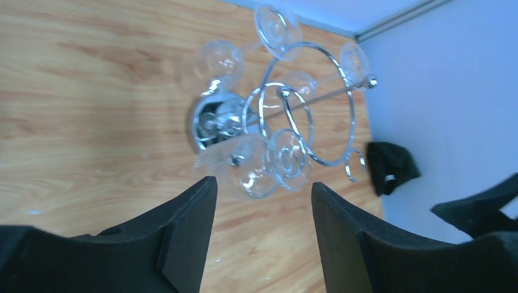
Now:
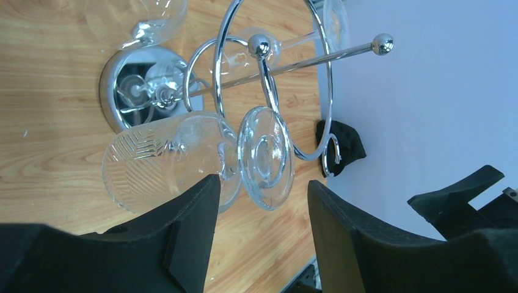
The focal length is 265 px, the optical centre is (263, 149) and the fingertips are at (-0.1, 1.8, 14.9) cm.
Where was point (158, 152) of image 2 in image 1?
[225, 163]
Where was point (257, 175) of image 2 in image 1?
[281, 170]
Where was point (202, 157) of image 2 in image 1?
[252, 164]
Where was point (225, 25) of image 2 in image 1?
[265, 76]
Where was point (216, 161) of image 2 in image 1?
[260, 165]
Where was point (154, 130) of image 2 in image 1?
[221, 148]
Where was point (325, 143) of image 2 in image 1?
[346, 154]
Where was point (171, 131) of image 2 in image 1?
[232, 148]
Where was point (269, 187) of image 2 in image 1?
[289, 178]
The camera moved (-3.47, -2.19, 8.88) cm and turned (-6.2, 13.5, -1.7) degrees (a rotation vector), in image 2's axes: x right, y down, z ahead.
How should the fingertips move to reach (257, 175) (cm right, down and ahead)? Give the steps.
In image 1: (281, 170)
Lens distortion: small
With the camera's turn undone = (281, 170) rotated by (6.2, -13.5, 1.7) degrees = (218, 141)
Parallax in x = 218 - 257 = -39 px
Pixels from centre = 218 - 263 = -45 px
Depth = (focal length * move right - pixels from centre * move ahead) / parallax = (265 * (-3.47) - (-45) * 8.88) / (-39) = (-919.55 - (-399.6)) / (-39) = -519.95 / (-39) = 13.3 cm
Right of the camera = (x - centre x) * depth / focal length = (257 - 263) * 13.3 / 265 = -0.3 cm
Down from the camera = (y - centre y) * depth / focal length = (175 - 149) * 13.3 / 265 = 1.3 cm
Offset = (right, down, depth) - fingertips = (-0.3, 1.3, 13.3) - (-0.1, 1.8, 14.9) = (-0.2, -0.5, -1.6) cm
Between the fingers? maybe
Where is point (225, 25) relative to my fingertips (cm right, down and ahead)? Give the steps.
In image 1: (265, 76)
Lens distortion: small
With the camera's turn undone = (265, 76) rotated by (6.2, -13.5, 1.7) degrees = (203, 41)
Parallax in x = 203 - 225 = -22 px
Pixels from centre = 203 - 263 = -60 px
Depth = (focal length * move right - pixels from centre * move ahead) / parallax = (265 * (-3.47) - (-60) * 8.88) / (-22) = (-919.55 - (-532.8)) / (-22) = -386.75 / (-22) = 17.6 cm
Right of the camera = (x - centre x) * depth / focal length = (225 - 263) * 17.6 / 265 = -2.5 cm
Down from the camera = (y - centre y) * depth / focal length = (25 - 149) * 17.6 / 265 = -8.2 cm
Offset = (right, down, depth) - fingertips = (-2.5, -8.2, 17.6) - (-0.1, 1.8, 14.9) = (-2.4, -10.0, 2.7) cm
Between the fingers? no
